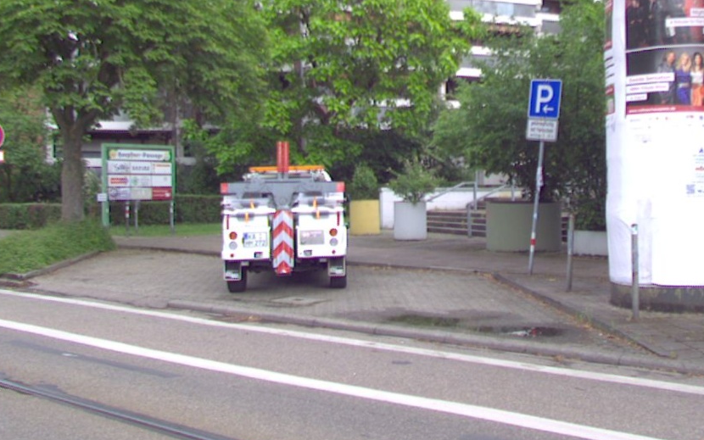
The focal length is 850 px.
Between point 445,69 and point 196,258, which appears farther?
point 445,69

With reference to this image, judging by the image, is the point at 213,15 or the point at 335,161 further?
the point at 335,161

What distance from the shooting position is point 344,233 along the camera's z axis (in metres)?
12.6

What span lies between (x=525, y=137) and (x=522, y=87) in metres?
1.11

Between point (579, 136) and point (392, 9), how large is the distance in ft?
47.0

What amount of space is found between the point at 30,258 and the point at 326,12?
14422 millimetres

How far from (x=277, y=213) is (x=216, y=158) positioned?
2242cm

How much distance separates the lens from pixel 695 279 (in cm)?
928

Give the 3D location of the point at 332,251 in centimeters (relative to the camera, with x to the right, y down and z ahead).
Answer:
(-26, 44, 1245)

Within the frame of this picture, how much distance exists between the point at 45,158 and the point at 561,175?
2869 centimetres

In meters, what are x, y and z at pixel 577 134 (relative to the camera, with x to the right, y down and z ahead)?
(4.13, -1.53, 15.19)

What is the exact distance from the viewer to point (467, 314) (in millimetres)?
10646

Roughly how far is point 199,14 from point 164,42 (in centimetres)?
108

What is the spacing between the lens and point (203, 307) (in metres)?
11.9

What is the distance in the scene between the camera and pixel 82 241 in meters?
20.6

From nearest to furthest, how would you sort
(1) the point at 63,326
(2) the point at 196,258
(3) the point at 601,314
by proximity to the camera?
(3) the point at 601,314 < (1) the point at 63,326 < (2) the point at 196,258

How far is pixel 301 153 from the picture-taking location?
34965 mm

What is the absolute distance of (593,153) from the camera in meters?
15.3

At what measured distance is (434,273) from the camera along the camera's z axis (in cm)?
1499

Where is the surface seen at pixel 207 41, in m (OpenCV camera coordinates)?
(-3.38, -4.10, 20.10)

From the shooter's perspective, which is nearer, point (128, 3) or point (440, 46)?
point (128, 3)

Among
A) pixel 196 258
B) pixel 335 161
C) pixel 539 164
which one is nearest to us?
pixel 539 164

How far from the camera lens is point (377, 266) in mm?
15968
